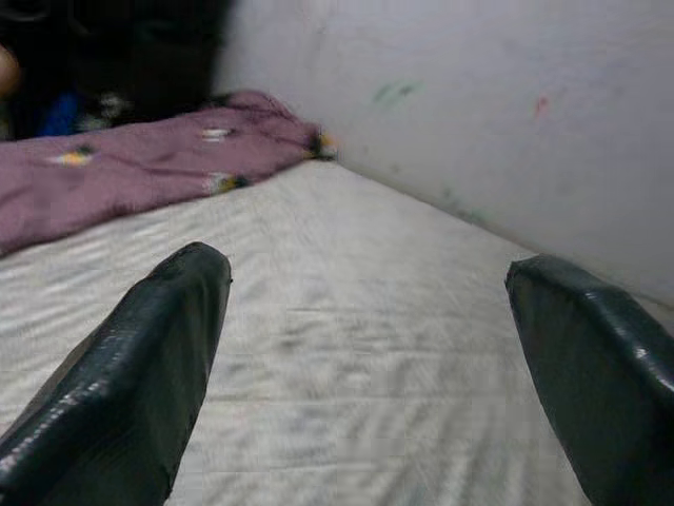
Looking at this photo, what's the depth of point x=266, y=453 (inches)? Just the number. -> 19.2
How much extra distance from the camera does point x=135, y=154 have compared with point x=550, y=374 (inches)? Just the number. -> 37.0
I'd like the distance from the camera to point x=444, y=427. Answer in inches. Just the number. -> 23.4
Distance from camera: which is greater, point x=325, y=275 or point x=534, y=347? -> point x=325, y=275
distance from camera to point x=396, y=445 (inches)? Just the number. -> 21.5
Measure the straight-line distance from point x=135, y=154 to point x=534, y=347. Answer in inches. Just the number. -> 43.2
